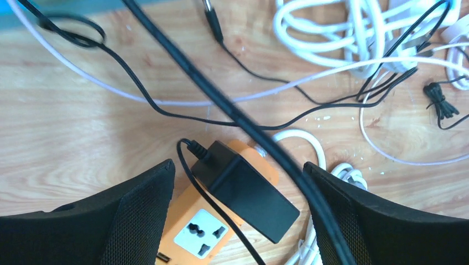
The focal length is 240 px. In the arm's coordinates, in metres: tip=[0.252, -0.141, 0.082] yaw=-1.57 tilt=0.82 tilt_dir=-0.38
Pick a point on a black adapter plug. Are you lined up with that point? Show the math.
Black adapter plug: at (225, 173)
Spot straight below the gripper: (237, 164)
Gap right in the image ~ -0.008 m
Gap up in the image ~ -0.004 m
Image right, in the arm's axes = (cos(yaw), sin(yaw)) = (cos(-1.57), sin(-1.57)) = (0.001, -1.000)
Image up, in the arm's axes = (-sin(yaw), cos(yaw)) = (1.000, 0.001)
Move = gap right * image right + gap up * image up = -0.008 * (0.001, -1.000) + (-0.004) * (1.000, 0.001) = (-0.004, 0.008) m
Goal = tip + move = (0.252, -0.141) + (-0.004, 0.008) = (0.248, -0.133) m
Distance to move = sqrt((-0.004)**2 + 0.008**2) = 0.009 m
Lined up (within 0.02 m)? 0.009 < 0.02, so yes
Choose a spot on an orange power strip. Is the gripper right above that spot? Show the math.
Orange power strip: at (189, 203)
Spot straight below the gripper: (237, 164)
Gap right in the image ~ -0.022 m
Gap up in the image ~ -0.041 m
Image right, in the arm's axes = (cos(yaw), sin(yaw)) = (cos(-1.57), sin(-1.57)) = (0.001, -1.000)
Image up, in the arm's axes = (-sin(yaw), cos(yaw)) = (1.000, 0.001)
Move = gap right * image right + gap up * image up = -0.022 * (0.001, -1.000) + (-0.041) * (1.000, 0.001) = (-0.041, 0.022) m
Goal = tip + move = (0.252, -0.141) + (-0.041, 0.022) = (0.211, -0.119) m
Distance to move = sqrt((-0.041)**2 + 0.022**2) = 0.047 m
Lined up (within 0.02 m)? 0.047 >= 0.02, so no
